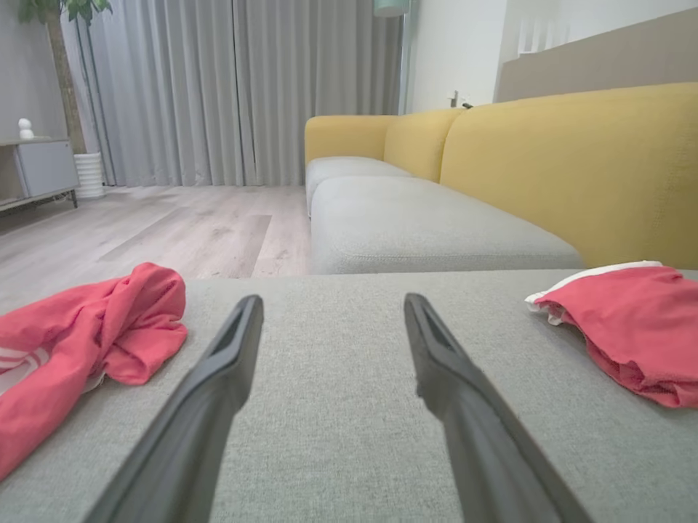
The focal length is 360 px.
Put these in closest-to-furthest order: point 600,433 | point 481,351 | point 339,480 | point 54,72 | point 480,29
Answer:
1. point 339,480
2. point 600,433
3. point 481,351
4. point 480,29
5. point 54,72

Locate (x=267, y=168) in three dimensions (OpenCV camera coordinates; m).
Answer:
(-0.823, -0.930, 3.582)

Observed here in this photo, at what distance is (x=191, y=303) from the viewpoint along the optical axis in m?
0.40

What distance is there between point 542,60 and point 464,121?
0.40 m

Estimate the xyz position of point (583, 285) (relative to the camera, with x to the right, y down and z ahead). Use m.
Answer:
(0.223, 0.023, 0.344)

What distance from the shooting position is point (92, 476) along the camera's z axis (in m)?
0.20

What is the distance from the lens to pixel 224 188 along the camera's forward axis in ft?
11.10

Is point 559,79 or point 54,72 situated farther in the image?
point 54,72

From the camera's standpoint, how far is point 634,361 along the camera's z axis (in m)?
0.27

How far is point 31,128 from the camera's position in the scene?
2.44 meters

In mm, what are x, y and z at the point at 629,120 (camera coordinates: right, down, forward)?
(576, -291, 749)

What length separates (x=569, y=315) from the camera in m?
0.33

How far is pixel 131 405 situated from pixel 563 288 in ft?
1.28

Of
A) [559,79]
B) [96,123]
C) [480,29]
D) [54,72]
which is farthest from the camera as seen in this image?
[96,123]

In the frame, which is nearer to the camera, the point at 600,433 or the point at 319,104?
the point at 600,433

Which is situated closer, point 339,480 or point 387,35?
point 339,480

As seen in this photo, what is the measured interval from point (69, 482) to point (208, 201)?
2812 mm

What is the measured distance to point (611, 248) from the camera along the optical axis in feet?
2.53

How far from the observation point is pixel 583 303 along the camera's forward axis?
12.44 inches

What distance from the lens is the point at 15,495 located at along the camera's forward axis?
0.18 m

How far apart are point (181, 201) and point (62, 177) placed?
77.4 cm

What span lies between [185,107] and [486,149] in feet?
9.94

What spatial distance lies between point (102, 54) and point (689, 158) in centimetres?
406.2
